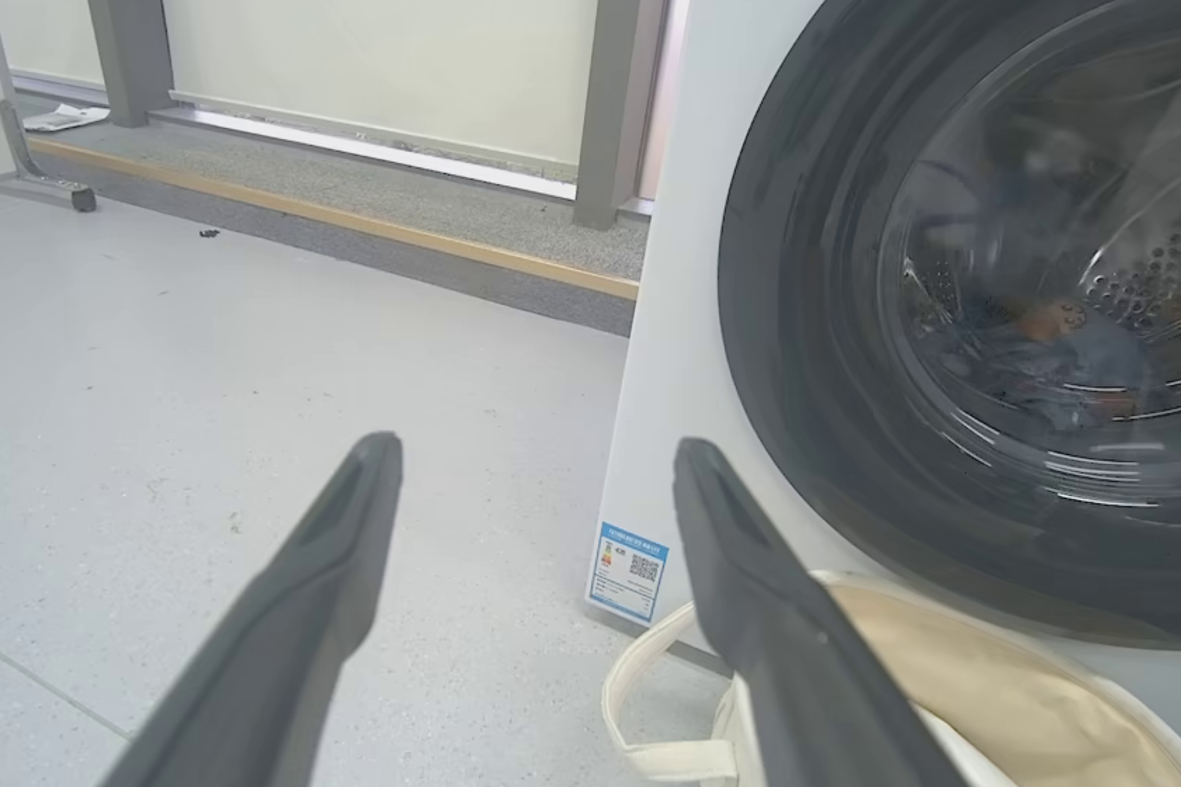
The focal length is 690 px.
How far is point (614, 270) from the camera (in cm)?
106.4
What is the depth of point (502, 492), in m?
0.787
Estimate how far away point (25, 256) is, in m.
1.099
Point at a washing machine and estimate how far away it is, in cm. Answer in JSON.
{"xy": [693, 241], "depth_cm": 45.2}
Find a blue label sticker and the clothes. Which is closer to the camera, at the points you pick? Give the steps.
Blue label sticker: at (629, 572), depth ≈ 61.2 cm
Clothes: at (1044, 361), depth ≈ 46.8 cm
Depths: 46.8 < 61.2
Answer: clothes
